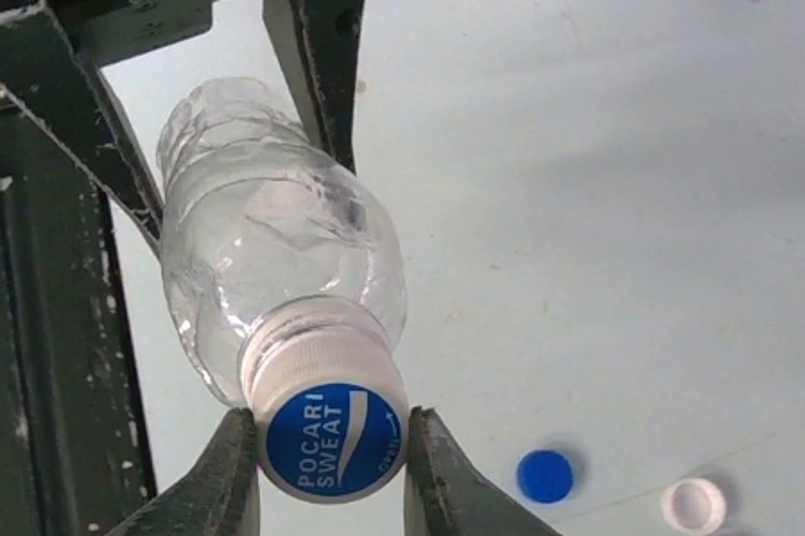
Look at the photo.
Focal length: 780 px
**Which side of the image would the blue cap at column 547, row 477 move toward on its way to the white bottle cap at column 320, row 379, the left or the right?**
left

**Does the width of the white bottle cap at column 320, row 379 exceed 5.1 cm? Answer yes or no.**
No

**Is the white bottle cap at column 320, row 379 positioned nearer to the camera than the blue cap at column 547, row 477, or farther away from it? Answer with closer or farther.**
closer

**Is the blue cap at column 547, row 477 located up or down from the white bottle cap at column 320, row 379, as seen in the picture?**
down

